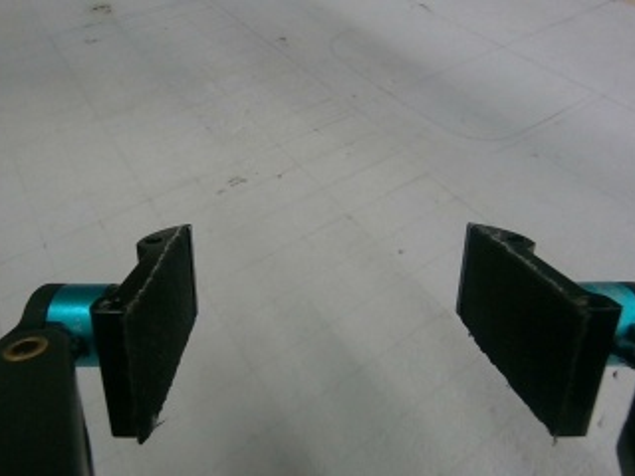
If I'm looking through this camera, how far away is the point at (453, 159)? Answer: Close to 22.0 centimeters.
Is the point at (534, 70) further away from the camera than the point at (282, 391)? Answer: Yep
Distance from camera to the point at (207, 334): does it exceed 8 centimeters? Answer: Yep
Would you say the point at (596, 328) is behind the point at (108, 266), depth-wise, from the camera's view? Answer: Nope
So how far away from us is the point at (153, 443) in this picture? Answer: Looks like 12.9 centimeters.
